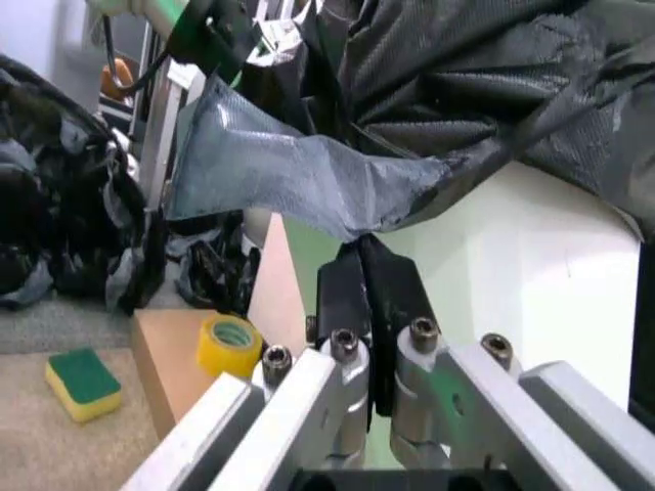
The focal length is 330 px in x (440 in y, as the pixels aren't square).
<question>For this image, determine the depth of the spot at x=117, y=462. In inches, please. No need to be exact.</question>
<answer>18 inches</answer>
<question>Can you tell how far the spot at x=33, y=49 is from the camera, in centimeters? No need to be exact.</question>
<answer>117 centimeters</answer>
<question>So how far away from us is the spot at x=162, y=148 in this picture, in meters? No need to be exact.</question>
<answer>1.01 meters</answer>
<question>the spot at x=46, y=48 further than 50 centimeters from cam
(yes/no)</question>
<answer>yes</answer>
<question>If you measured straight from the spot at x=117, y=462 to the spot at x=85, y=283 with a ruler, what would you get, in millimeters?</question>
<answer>358 millimeters</answer>
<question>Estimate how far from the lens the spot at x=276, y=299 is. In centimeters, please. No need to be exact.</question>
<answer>76 centimeters</answer>
